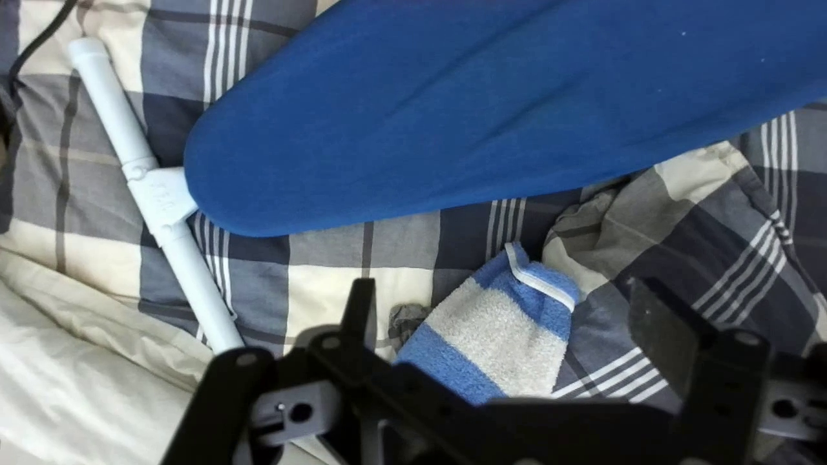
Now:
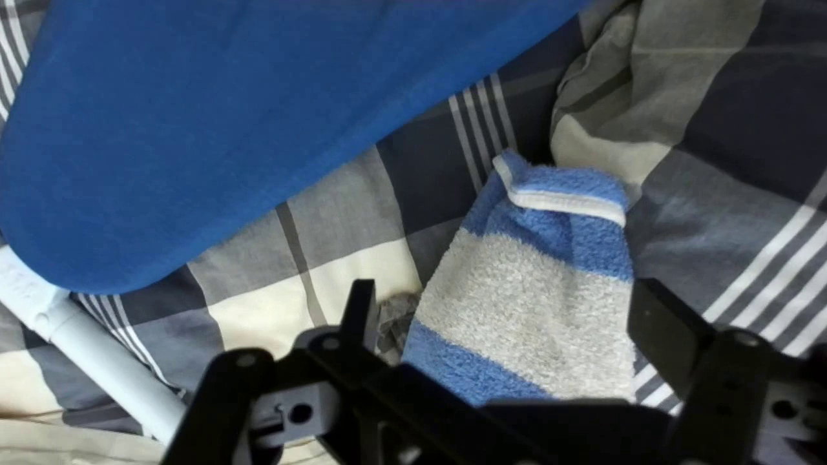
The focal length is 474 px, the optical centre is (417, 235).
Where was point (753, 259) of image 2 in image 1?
[627, 352]
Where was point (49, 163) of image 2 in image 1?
[240, 137]
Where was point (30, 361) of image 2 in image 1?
[137, 254]
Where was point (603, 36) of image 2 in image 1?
[592, 201]
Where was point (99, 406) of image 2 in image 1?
[171, 305]
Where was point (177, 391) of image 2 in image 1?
[232, 314]
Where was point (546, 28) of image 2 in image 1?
[565, 187]
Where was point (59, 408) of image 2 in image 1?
[138, 296]
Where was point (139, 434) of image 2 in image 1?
[194, 336]
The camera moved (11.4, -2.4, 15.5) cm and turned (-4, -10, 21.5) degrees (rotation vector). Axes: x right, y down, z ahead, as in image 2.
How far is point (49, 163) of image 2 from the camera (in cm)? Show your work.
Same point in image 1: (240, 137)
Lens distortion: small
Without the rotation = (240, 137) rotated by (4, 10, -21.5) degrees = (298, 163)
Shift in x = 298 − 49 = 249 px
Pixels from centre = 298 − 417 = -119 px
Depth = (focal length × move right − pixels from centre × move ahead) ÷ shift = (474 × 11.4 − (-119) × 15.5) ÷ 249 = (5403.6 − (-1844.5)) ÷ 249 = 7248.1 ÷ 249 = 29.1 cm
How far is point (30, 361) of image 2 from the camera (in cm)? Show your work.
Same point in image 1: (137, 254)
Lens distortion: small
Without the rotation = (137, 254) rotated by (4, 10, -21.5) degrees = (257, 300)
Shift in x = 257 − 30 = 227 px
Pixels from centre = 257 − 417 = -160 px
Depth = (focal length × move right − pixels from centre × move ahead) ÷ shift = (474 × 11.4 − (-160) × 15.5) ÷ 227 = (5403.6 − (-2480)) ÷ 227 = 7883.6 ÷ 227 = 34.7 cm
